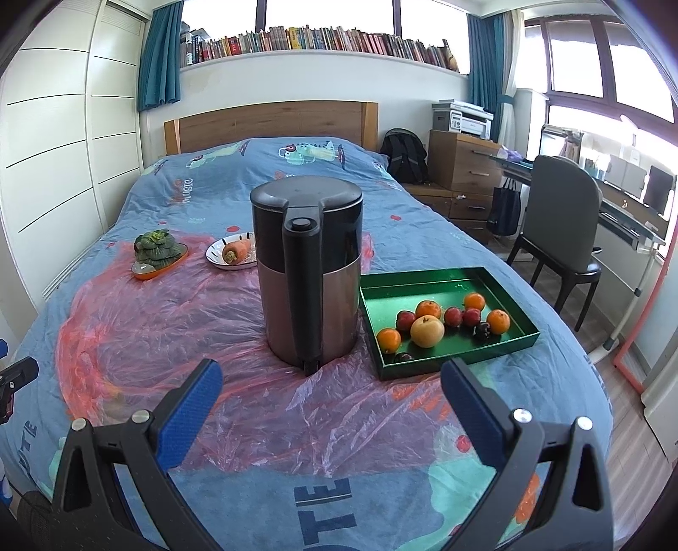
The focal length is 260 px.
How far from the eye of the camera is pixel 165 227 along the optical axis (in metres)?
0.831

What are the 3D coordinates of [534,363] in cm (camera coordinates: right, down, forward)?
(33.2, 13.0, 31.6)

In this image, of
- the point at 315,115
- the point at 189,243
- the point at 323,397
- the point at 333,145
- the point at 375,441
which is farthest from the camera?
the point at 315,115

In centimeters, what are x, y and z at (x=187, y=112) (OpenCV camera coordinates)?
(-105.6, -125.8, 139.4)

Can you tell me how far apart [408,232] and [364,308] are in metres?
0.416

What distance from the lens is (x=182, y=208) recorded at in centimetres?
100.7

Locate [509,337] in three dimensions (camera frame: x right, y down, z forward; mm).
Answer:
(317, 95, 378)

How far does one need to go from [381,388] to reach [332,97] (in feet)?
6.193

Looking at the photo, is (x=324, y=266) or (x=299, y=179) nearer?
(x=324, y=266)

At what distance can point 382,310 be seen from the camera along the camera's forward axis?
0.454 m

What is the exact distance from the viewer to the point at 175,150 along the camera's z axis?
4.856 feet

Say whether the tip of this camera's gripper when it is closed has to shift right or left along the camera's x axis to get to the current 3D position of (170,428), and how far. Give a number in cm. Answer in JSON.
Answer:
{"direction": "left", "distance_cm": 5.3}

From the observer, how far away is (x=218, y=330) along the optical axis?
406mm

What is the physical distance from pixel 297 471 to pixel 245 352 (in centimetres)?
20.3

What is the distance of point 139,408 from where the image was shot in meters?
0.265

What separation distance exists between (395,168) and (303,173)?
744 millimetres

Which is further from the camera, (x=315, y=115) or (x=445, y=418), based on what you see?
(x=315, y=115)

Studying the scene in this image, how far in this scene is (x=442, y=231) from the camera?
780 millimetres

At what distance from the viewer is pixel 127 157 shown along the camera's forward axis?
128.0 centimetres

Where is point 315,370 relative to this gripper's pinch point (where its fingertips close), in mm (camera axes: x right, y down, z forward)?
(-23, 81, 214)

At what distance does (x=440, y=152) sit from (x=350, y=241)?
5.956ft

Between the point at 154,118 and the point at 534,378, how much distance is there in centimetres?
242.5

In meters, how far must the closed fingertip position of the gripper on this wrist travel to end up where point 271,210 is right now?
0.172

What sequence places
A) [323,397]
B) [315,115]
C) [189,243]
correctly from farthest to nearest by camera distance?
[315,115] → [189,243] → [323,397]

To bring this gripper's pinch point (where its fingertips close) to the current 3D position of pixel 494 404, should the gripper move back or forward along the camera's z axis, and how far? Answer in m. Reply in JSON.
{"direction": "back", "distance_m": 0.062}

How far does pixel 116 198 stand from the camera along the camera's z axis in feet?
3.982
